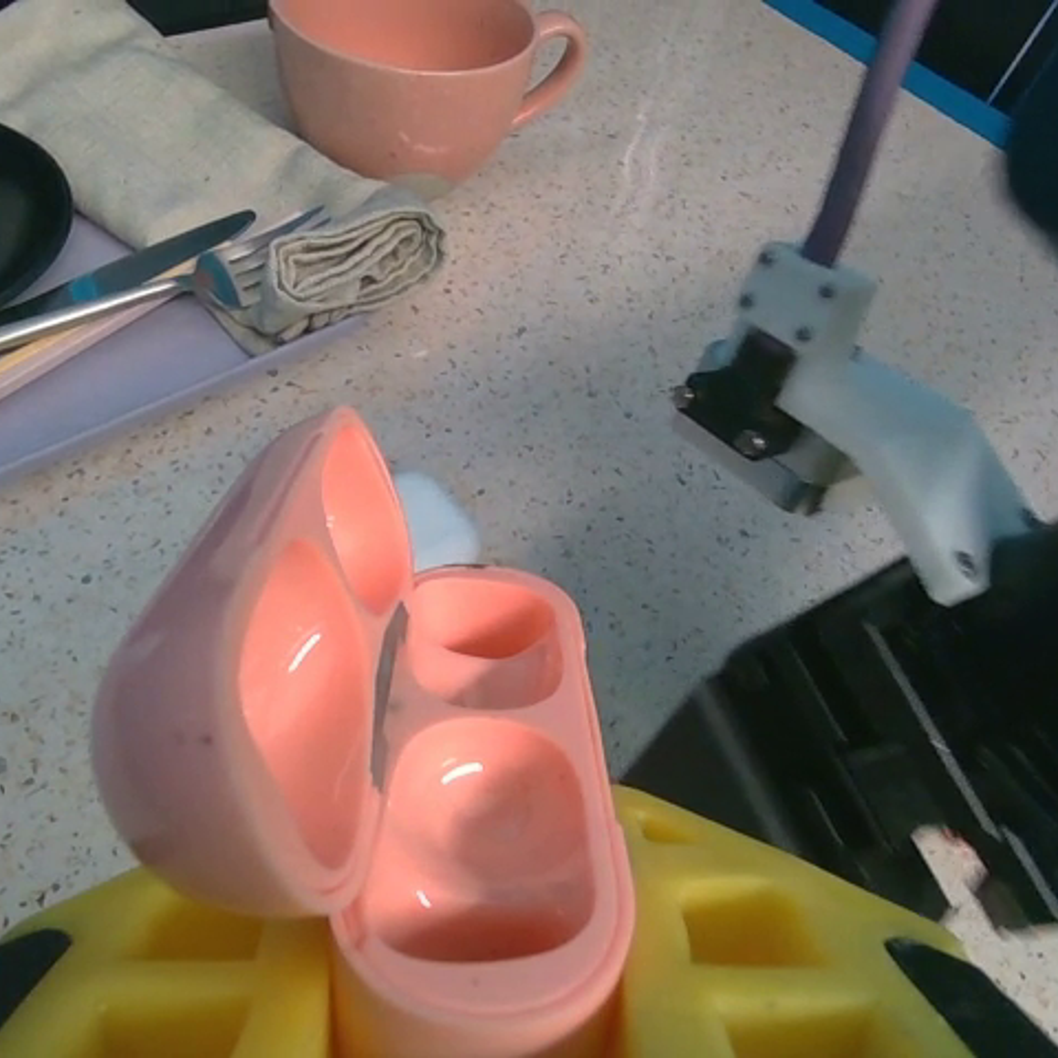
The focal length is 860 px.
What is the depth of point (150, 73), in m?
0.385
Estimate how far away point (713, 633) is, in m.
0.297
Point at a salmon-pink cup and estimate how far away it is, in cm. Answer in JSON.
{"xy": [408, 89], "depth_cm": 34.1}
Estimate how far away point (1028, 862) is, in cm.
13.8
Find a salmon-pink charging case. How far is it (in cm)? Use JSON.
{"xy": [340, 737], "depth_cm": 6.8}
